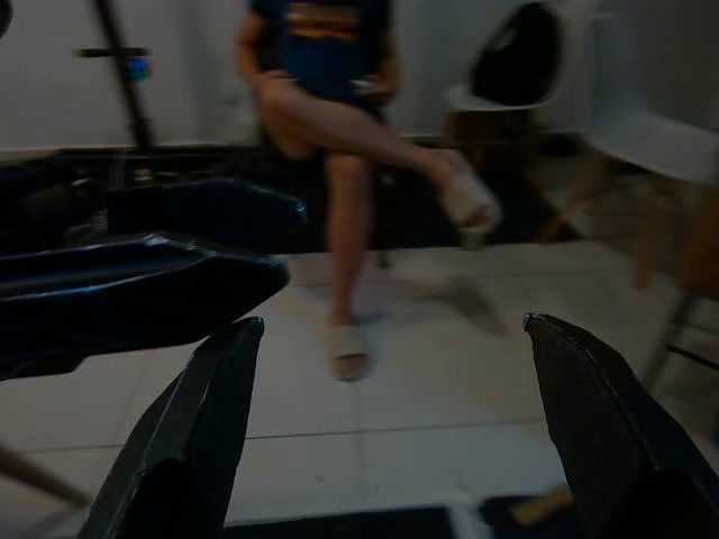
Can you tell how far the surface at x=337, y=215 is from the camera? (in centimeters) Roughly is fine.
107
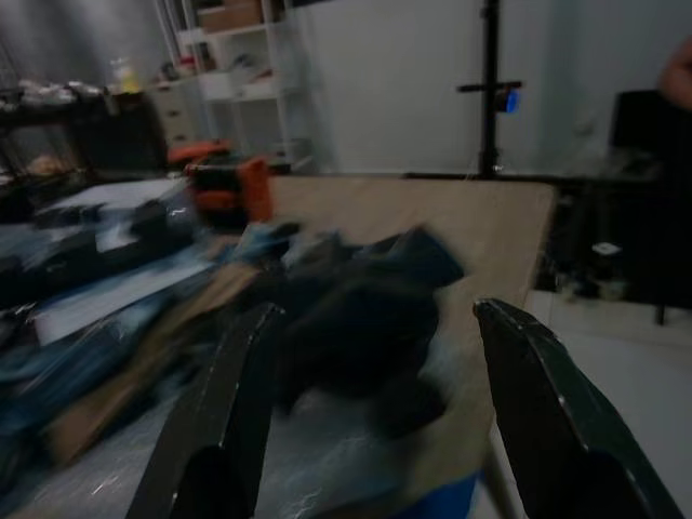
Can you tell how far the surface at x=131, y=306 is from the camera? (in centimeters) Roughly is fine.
29
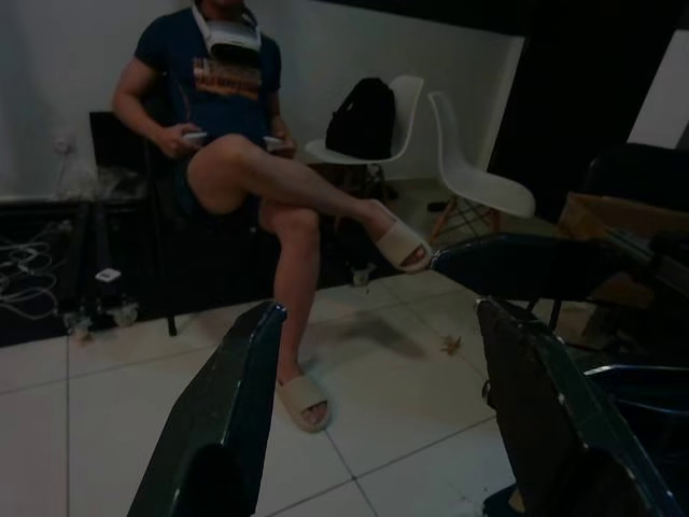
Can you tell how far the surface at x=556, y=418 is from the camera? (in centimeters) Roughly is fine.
7
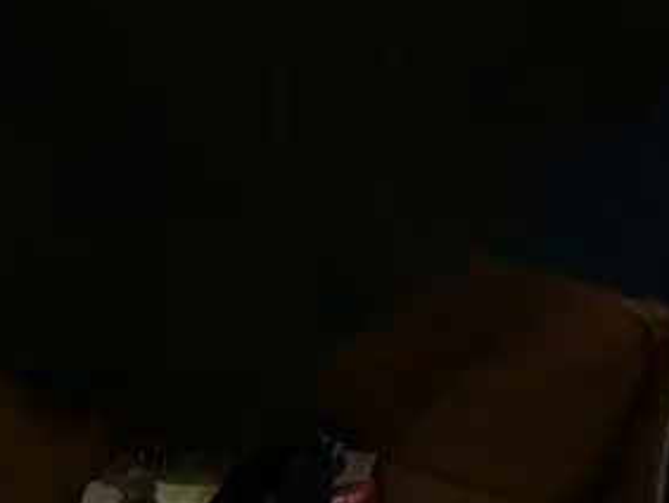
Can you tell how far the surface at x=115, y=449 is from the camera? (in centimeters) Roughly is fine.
55
